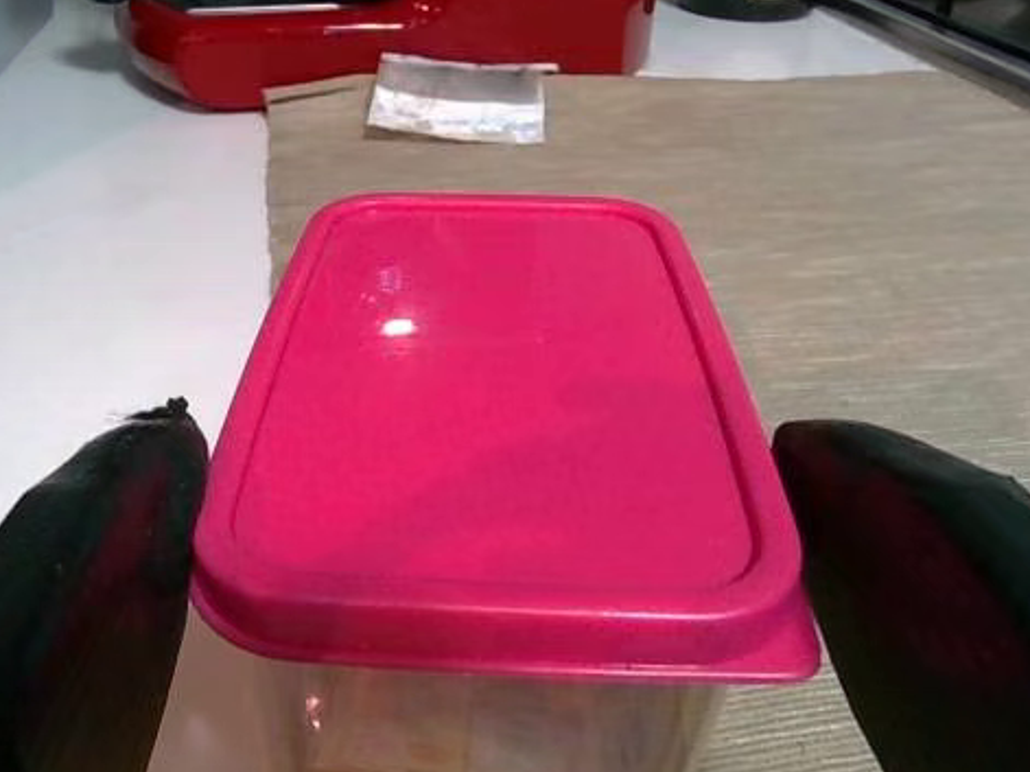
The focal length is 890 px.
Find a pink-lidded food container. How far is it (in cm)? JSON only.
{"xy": [501, 547], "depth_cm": 8.5}
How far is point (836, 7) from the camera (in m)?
0.53
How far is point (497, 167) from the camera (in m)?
0.34
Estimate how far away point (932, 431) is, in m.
0.21
